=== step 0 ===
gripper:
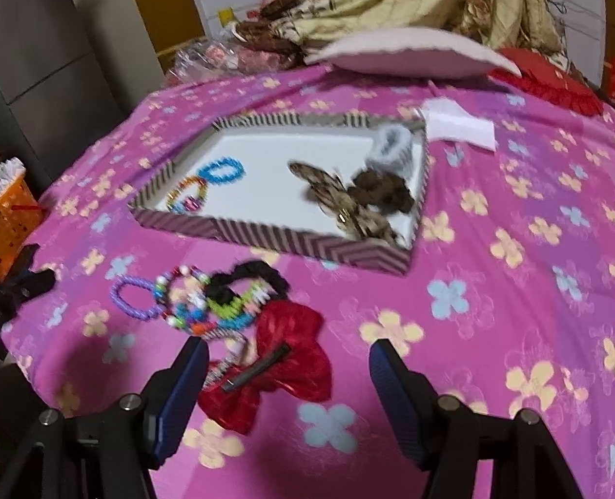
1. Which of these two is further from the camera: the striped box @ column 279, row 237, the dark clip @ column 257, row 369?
The striped box
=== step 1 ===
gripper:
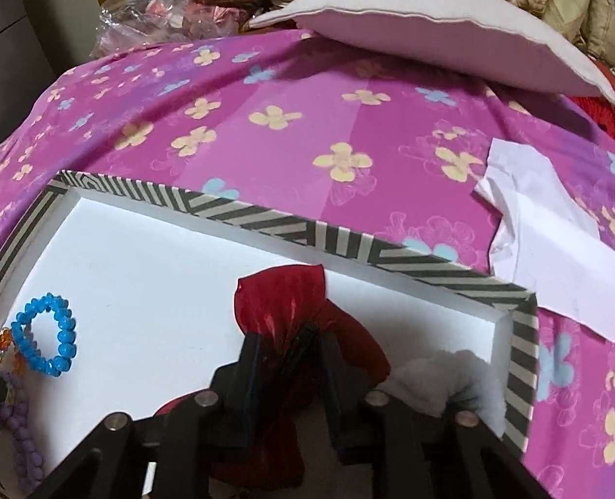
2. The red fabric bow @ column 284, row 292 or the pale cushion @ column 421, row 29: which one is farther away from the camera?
The pale cushion
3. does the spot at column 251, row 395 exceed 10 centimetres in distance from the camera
No
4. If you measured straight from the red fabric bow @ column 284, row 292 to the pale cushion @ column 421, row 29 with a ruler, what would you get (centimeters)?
26.5 centimetres
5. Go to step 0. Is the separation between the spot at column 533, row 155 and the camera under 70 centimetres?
Yes
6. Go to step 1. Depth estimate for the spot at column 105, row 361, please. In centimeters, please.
13.0 centimetres
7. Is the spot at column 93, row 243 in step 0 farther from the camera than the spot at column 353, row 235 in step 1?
Yes
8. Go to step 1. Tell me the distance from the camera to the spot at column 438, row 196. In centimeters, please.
18.8 centimetres
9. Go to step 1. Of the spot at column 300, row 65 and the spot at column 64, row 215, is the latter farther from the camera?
No
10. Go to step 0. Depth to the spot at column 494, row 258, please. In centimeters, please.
23.3 centimetres
